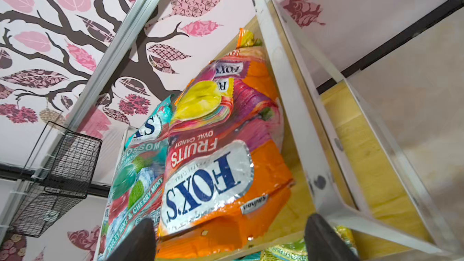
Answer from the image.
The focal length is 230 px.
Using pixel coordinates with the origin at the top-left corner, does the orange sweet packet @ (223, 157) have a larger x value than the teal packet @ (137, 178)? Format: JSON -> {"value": "yes"}
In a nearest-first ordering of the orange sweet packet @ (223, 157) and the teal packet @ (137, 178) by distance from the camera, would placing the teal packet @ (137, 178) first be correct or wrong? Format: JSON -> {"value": "wrong"}
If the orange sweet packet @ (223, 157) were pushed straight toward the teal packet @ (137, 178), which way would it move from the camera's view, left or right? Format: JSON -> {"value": "left"}
